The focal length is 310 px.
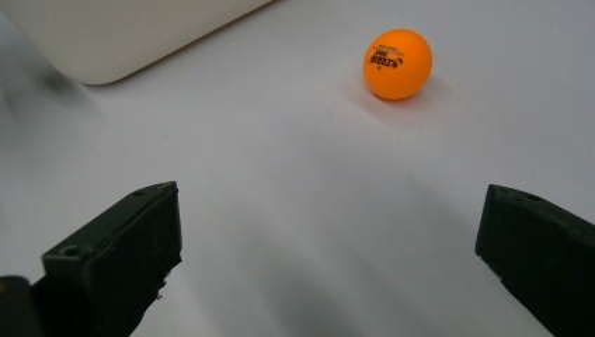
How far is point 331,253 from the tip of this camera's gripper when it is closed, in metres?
0.046

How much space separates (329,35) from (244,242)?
0.177 meters

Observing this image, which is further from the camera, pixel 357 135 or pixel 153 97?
pixel 153 97

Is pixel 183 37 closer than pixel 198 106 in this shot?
No

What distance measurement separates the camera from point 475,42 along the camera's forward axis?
0.728ft

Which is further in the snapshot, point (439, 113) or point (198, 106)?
point (198, 106)

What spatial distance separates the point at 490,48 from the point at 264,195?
19.3 centimetres

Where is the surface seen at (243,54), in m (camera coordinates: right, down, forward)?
(-0.042, -0.089, 0.238)

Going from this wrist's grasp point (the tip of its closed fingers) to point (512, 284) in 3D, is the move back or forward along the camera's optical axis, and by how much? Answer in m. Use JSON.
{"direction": "back", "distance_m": 0.031}

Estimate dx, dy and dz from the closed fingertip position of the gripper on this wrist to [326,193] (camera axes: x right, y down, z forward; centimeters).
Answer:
(0.7, 0.7, 4.9)

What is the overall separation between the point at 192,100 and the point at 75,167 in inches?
3.29

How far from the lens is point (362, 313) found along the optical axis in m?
0.127

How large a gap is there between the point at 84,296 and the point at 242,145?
0.467 ft

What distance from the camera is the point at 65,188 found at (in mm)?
178

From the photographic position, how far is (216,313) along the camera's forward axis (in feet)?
0.435

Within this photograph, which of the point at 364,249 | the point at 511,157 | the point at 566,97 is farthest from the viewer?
the point at 566,97

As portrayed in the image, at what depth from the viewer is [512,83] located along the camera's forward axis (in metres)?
0.195

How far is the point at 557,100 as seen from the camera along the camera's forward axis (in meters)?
0.183

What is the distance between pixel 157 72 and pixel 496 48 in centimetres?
25.0

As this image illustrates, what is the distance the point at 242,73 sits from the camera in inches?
8.83

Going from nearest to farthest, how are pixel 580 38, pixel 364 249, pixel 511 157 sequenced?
pixel 364 249 < pixel 511 157 < pixel 580 38

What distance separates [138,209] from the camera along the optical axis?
6.1 centimetres

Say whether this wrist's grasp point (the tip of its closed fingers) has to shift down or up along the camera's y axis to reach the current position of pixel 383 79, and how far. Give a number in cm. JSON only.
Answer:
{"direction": "up", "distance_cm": 5.8}

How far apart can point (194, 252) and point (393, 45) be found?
15.2 centimetres

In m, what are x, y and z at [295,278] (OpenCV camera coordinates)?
(-0.001, 0.050, 0.138)

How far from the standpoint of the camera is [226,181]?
171 millimetres

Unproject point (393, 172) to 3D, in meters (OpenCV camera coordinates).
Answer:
(0.052, 0.002, 0.165)
